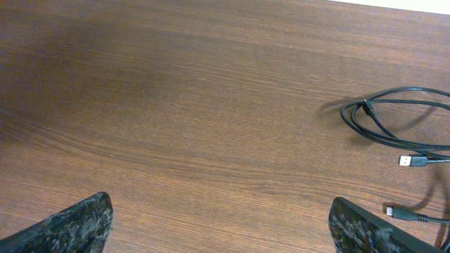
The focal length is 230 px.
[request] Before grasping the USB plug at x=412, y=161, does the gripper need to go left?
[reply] no
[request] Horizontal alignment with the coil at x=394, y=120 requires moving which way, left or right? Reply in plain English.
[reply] Relative to the gripper, the coil at x=394, y=120 is on the right.
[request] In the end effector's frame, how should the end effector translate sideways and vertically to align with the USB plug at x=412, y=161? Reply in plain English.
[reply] To line the gripper up with the USB plug at x=412, y=161 in its own frame, it should move 28.7 centimetres to the right and 12.8 centimetres down.
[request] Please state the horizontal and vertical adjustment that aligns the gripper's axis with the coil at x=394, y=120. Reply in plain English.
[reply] In the tool frame, pointing the fingers straight at the coil at x=394, y=120 calls for a shift of 28.0 centimetres to the right and 8.3 centimetres down.
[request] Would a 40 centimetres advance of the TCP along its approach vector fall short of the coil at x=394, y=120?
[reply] no
